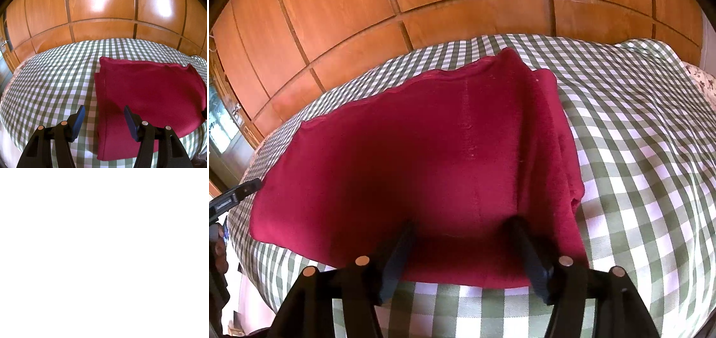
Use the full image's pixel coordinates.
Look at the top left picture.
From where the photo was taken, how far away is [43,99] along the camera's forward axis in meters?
0.194

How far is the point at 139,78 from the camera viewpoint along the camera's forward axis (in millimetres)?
188

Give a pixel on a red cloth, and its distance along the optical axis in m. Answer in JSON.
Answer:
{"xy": [152, 93], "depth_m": 0.157}

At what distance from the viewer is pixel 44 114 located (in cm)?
16.3

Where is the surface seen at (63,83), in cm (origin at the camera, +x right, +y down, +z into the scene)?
(-12.0, -0.3, 23.5)

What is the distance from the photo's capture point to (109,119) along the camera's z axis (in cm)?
12.6

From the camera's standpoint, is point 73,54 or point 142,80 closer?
point 142,80

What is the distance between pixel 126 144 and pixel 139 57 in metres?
0.306

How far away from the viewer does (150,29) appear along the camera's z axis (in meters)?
0.377

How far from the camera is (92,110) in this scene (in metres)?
0.173

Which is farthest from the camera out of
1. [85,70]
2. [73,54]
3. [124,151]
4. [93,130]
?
[73,54]

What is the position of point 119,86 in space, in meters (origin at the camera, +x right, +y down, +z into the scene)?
(0.034, 0.006, 0.174)

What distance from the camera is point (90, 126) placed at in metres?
0.147

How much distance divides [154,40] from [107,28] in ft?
1.030

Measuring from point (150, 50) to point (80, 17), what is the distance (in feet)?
1.398

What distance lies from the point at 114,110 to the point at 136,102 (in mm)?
47

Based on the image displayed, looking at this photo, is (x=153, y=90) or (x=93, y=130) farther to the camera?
(x=153, y=90)

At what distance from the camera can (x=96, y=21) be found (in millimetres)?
380
